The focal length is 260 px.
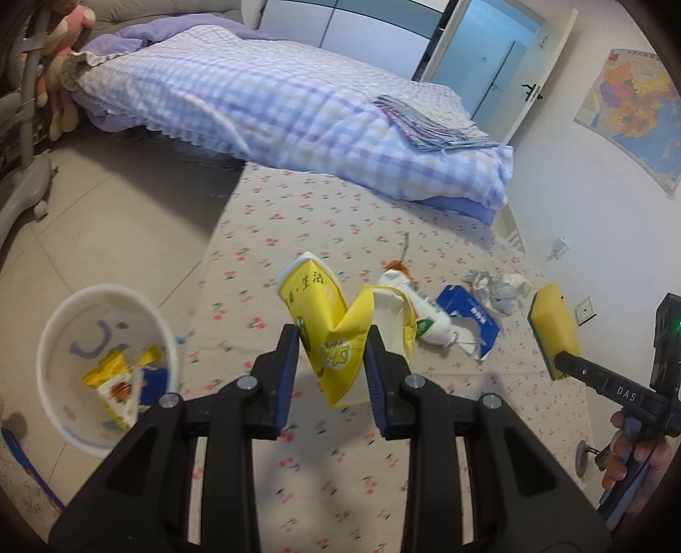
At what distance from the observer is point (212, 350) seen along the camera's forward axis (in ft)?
0.710

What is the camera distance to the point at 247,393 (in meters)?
0.071

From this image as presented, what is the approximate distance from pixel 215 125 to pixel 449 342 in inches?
23.40

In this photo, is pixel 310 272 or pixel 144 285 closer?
pixel 310 272

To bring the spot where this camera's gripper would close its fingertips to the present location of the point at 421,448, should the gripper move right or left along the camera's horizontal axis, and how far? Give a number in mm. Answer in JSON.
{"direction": "right", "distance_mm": 22}

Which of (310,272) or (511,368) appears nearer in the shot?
(310,272)

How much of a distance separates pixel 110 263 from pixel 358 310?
28.02 inches

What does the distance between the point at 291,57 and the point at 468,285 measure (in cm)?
89.6

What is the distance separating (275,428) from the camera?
0.063m

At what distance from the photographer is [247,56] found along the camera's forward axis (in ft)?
1.876

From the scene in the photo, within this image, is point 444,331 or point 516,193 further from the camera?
point 516,193

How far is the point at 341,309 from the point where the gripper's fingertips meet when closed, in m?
0.018

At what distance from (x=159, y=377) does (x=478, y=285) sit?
0.428 meters

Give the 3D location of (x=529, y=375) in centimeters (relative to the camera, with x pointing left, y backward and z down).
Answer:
(-31.9, -30.3, 17.2)

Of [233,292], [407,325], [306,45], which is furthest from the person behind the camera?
[306,45]

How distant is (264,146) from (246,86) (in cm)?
15.6

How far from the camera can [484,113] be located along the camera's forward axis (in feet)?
9.456

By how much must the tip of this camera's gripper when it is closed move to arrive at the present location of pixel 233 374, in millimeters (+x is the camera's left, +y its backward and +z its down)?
(86, -77, 59)

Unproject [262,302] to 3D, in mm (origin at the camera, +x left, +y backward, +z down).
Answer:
(69, -260, 35)

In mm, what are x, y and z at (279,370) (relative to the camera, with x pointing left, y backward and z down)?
(17, -84, 35)

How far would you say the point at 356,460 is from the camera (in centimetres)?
18.4

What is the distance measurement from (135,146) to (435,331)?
1.239 meters

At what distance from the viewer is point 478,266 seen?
417 mm

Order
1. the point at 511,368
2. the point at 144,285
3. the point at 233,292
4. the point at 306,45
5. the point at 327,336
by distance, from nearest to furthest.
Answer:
the point at 327,336 < the point at 233,292 < the point at 511,368 < the point at 144,285 < the point at 306,45

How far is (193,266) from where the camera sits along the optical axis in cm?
60.1

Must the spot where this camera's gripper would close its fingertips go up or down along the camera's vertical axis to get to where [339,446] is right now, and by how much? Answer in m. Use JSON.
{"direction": "down", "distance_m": 0.120}

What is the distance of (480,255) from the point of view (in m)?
0.440
